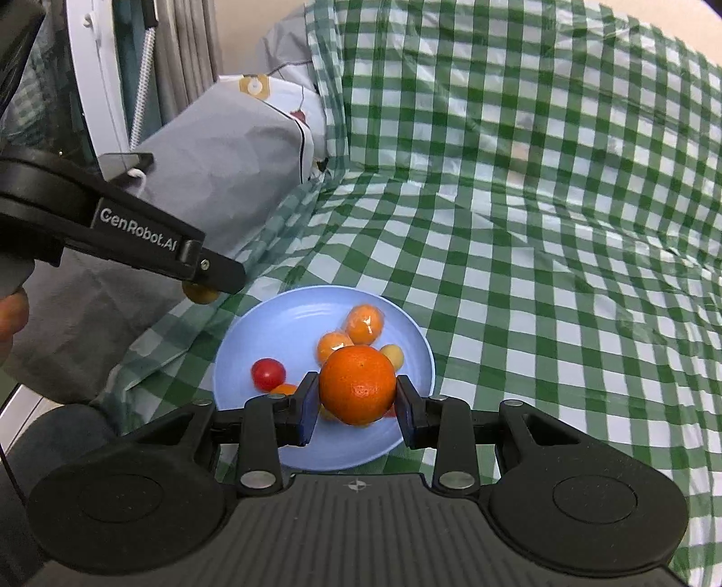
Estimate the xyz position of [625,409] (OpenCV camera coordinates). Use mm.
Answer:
(281, 114, 261)

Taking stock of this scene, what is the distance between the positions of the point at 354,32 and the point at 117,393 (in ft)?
2.19

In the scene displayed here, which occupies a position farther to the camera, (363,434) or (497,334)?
(497,334)

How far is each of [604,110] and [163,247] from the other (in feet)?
2.19

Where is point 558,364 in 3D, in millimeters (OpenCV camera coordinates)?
(213, 67, 311)

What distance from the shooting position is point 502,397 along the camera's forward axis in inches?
11.36

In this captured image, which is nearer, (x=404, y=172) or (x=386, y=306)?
(x=386, y=306)

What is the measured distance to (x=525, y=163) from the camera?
20.58 inches

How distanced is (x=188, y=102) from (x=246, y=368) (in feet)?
2.61

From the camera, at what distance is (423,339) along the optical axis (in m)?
0.31

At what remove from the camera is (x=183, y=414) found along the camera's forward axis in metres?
0.08

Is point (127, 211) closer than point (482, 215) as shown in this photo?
Yes

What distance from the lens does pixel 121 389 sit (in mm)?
231

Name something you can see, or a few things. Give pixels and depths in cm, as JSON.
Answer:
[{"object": "red tomato", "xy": [267, 373], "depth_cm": 28.5}]

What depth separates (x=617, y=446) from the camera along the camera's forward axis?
23.5 centimetres

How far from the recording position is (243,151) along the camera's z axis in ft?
1.36

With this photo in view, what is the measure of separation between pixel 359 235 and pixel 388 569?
42.8 centimetres

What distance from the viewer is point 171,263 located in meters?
0.11
